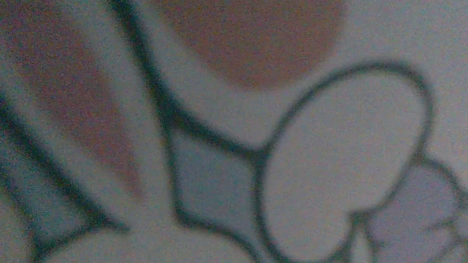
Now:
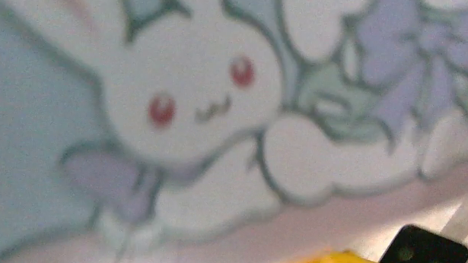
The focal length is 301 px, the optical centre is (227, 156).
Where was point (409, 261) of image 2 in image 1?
out of view
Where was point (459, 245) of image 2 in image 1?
out of view
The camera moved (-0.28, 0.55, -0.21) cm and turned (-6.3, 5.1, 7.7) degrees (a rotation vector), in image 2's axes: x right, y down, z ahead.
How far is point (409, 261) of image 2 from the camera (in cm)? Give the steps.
Match in image 1: out of view, so can't triangulate
Depth by eye ~ 18.3 cm
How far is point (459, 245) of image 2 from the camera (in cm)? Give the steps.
Match in image 1: out of view, so can't triangulate
Depth by eye ~ 17.1 cm
